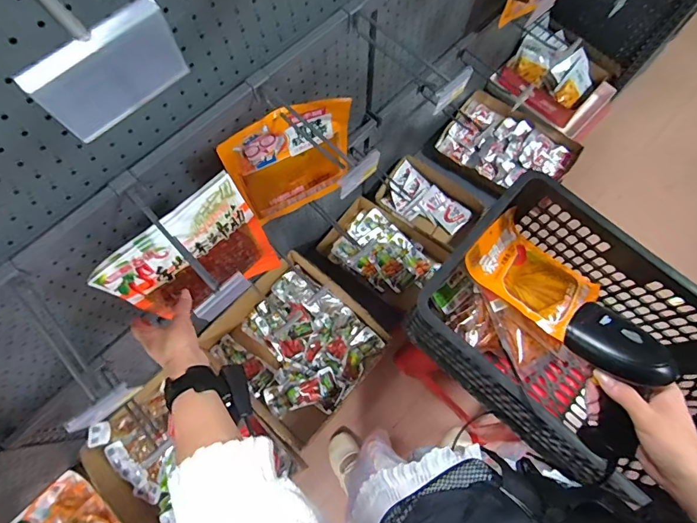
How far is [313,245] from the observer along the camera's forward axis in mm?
1207

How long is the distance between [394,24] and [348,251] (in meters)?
0.624

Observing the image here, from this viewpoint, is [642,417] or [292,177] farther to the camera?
[292,177]

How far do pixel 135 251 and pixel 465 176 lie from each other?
41.63 inches

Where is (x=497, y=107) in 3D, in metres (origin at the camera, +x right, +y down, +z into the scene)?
(0.501, -0.517, 1.416)

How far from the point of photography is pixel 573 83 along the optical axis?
137.0 centimetres

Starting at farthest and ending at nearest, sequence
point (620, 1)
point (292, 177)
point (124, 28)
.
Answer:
point (620, 1) → point (292, 177) → point (124, 28)

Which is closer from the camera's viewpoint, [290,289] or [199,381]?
[199,381]

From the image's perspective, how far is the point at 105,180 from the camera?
0.510 metres

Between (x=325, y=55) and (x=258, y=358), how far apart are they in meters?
0.782

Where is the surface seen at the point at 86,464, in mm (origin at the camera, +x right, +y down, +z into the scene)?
(-587, 455, 997)

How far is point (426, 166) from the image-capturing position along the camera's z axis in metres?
1.301

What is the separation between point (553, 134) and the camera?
1.347 meters

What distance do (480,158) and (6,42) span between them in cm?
121.7

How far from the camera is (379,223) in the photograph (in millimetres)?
1263

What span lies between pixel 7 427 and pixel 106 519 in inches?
17.01

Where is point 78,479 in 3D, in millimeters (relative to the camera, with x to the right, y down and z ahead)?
(-644, 520, 1061)

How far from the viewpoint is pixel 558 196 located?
731 mm

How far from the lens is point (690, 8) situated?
1163 mm

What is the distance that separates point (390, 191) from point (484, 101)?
506 mm

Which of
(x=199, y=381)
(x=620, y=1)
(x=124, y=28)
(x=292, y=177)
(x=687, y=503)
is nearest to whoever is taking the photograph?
(x=124, y=28)

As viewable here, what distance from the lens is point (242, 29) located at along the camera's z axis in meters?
0.508

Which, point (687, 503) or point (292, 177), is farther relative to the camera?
point (292, 177)
